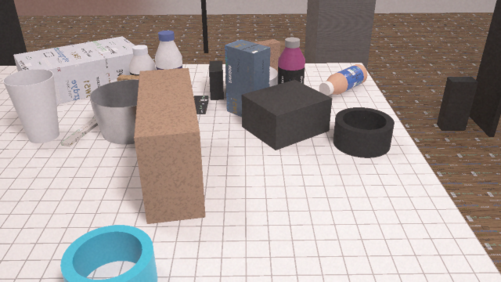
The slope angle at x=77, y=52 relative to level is 0 deg.
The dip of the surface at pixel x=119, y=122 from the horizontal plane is 84 deg.
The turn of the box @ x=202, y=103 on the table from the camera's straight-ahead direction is 1 deg.
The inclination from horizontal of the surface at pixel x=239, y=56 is 90 deg.
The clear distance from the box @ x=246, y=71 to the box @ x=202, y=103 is 1.7 in.
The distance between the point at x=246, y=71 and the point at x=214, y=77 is 5.0 in.
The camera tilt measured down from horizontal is 30 deg.
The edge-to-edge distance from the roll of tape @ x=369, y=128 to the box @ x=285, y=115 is 0.7 in.
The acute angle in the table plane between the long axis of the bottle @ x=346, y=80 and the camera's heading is 45 deg.
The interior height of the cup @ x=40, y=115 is 4.5 in.
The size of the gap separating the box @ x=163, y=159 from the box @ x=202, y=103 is 4.0 in.
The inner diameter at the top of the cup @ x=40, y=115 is 3.1 in.
